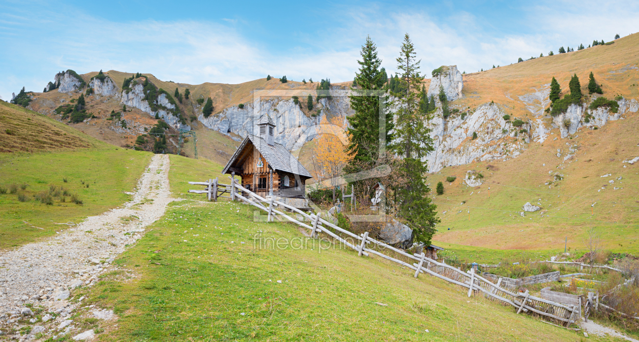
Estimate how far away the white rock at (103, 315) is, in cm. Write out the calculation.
Edges: (93, 312), (113, 315)
Physical span ≈ 40.6 cm
Apparent span = √((113 − 93)² + (315 − 312)²) = 20 px
Focal length ≈ 290 px
Depth = focal length × physical span / apparent span = 290 × 40.6 / 20 = 588.7 cm
